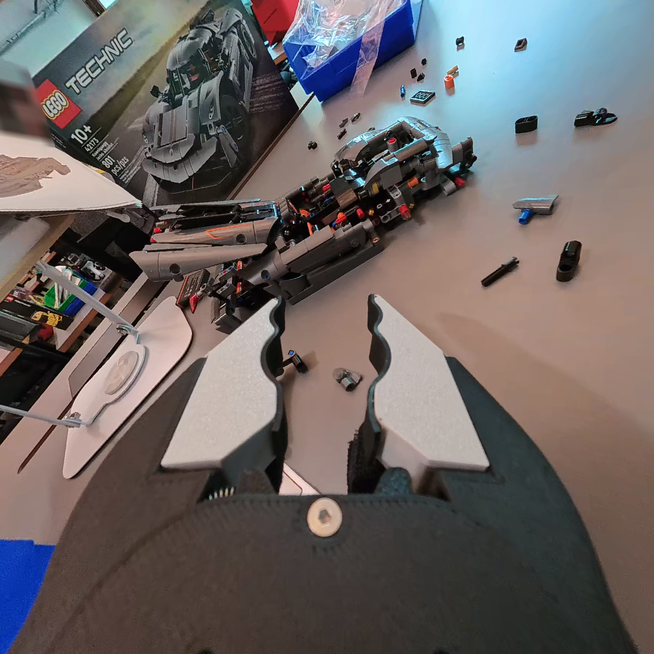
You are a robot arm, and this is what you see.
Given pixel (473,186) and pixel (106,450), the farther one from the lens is pixel (106,450).
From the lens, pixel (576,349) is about 0.136 m away.
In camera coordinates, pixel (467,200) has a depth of 0.221 m.
